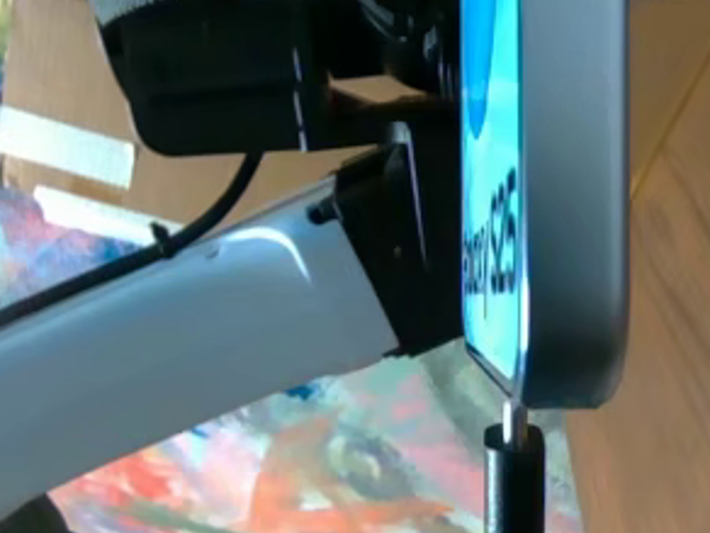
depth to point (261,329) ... 25.4 centimeters
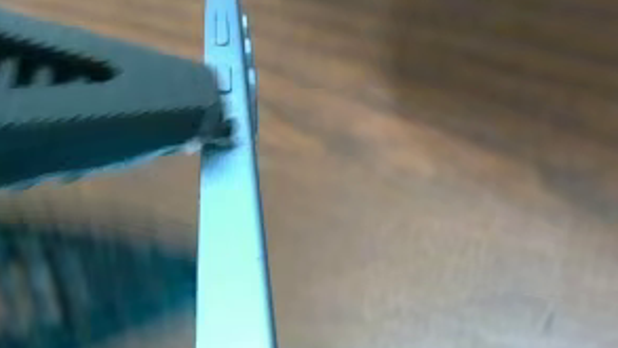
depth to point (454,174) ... 24.3 centimeters
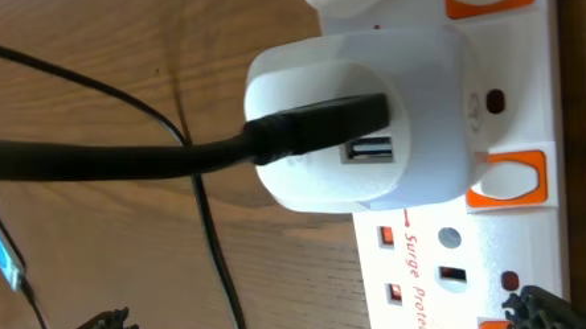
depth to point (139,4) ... 24.2 centimeters
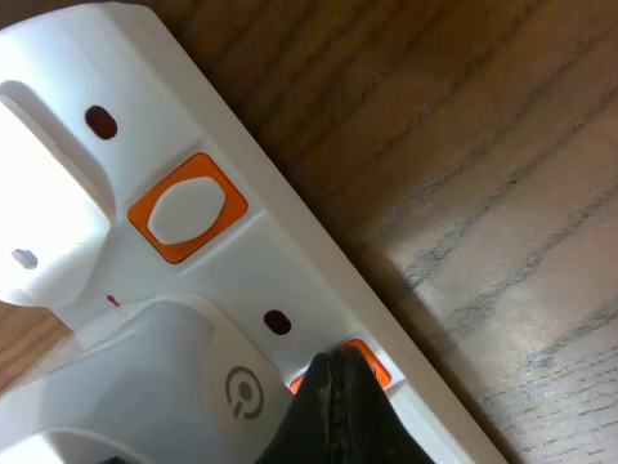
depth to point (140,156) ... 8.4 centimeters
